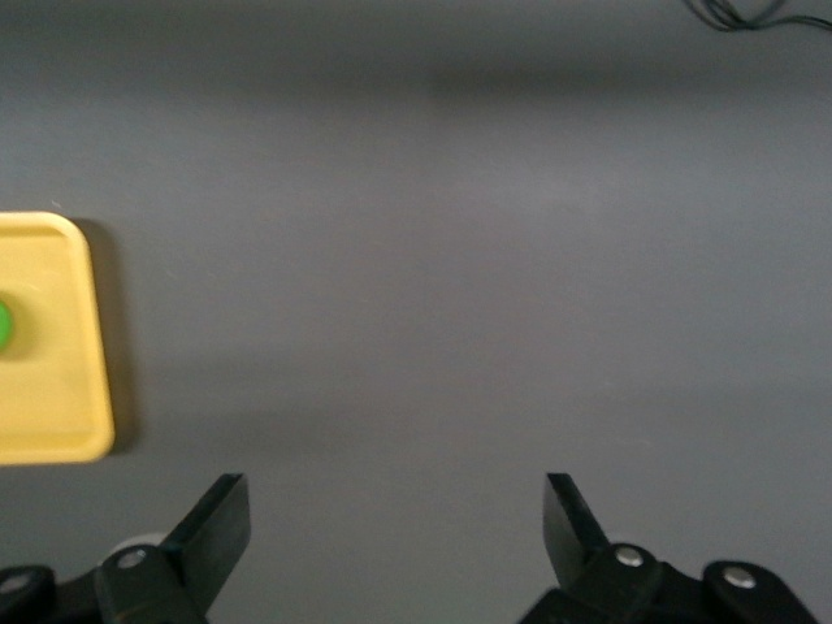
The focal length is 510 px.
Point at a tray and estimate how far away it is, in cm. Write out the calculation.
Location: (60, 415)
Edges: (58, 215), (58, 463)
Size in pixels = 463 − 215 = 248 px
Real size ≈ 26.5 cm
Depth = focal length × real size ÷ size in pixels = 510 × 26.5 ÷ 248 = 54.5 cm
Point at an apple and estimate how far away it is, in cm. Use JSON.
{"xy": [7, 323], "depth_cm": 52.1}
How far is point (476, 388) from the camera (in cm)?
56.7
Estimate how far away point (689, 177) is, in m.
0.54
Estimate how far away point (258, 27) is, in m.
0.50
